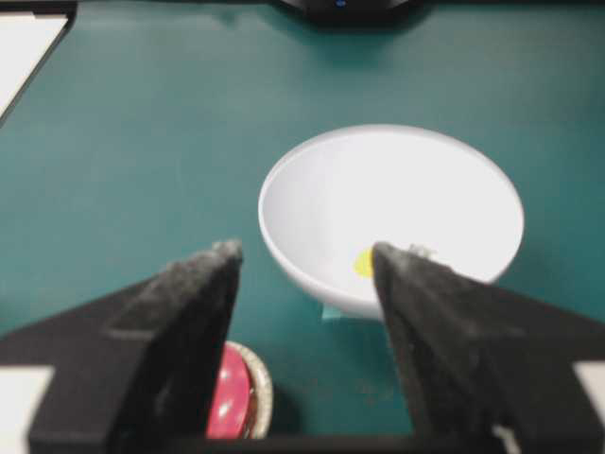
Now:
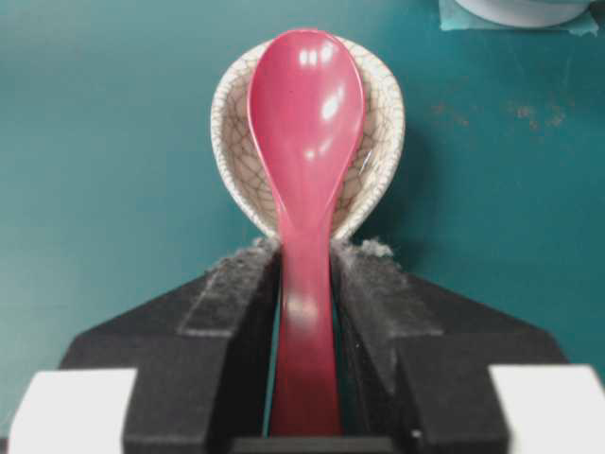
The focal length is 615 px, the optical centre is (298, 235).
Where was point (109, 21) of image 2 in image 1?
[105, 293]
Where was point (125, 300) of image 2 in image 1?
out of view
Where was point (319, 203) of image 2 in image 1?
out of view
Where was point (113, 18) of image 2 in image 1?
[109, 291]
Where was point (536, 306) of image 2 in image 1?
out of view
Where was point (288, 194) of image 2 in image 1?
out of view
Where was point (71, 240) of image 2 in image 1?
out of view
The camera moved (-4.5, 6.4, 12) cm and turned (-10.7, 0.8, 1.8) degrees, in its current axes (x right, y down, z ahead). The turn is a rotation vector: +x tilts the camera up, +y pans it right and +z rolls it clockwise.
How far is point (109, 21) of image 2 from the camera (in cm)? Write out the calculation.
Match in image 1: (105, 293)
Lens distortion: small
Without the rotation = (105, 293) rotated by (10.7, -0.8, -1.8) degrees = (96, 184)
Parallax in y = 184 − 21 = 163 px
Pixels from centre = 184 − 235 = -51 px
Depth = (focal length × move down − pixels from centre × move ahead) / parallax = (615 × 6.4 − (-51) × 12) / 163 = (3936 − (-612)) / 163 = 4548 / 163 = 27.9 cm
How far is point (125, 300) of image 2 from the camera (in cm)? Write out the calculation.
Match in image 1: out of view, so can't triangulate
Depth ≈ 19.3 cm
